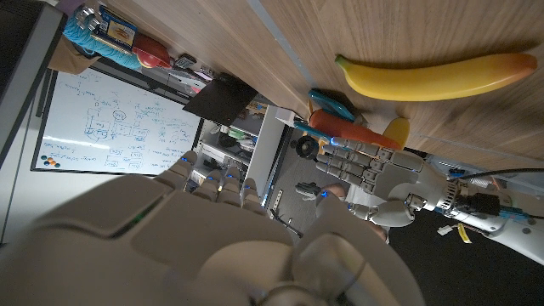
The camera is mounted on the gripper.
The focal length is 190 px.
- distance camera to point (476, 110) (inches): 11.2
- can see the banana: yes
